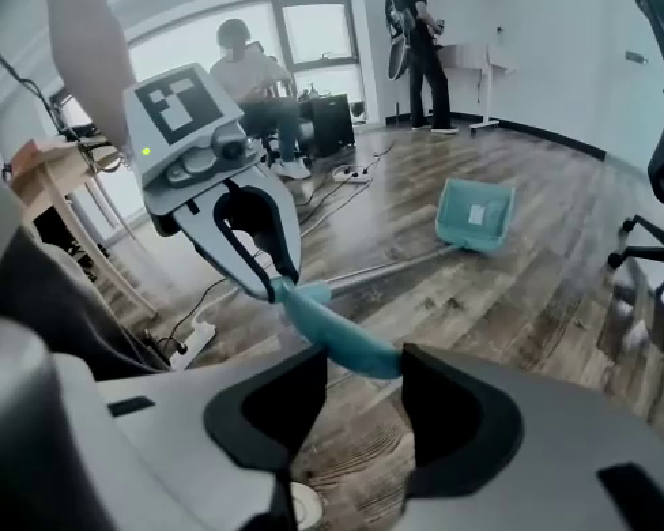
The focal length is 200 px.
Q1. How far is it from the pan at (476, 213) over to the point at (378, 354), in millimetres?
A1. Best guess: 722mm.

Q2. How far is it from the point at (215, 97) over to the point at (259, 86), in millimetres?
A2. Best guess: 1611mm.

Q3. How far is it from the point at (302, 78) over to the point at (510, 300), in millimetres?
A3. Best guess: 2961mm.

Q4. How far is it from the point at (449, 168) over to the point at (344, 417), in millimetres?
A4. Best guess: 1401mm.

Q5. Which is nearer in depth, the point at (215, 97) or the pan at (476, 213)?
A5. The point at (215, 97) is the nearer one.

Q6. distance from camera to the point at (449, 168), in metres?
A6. Roughly 1.097m from the viewpoint.

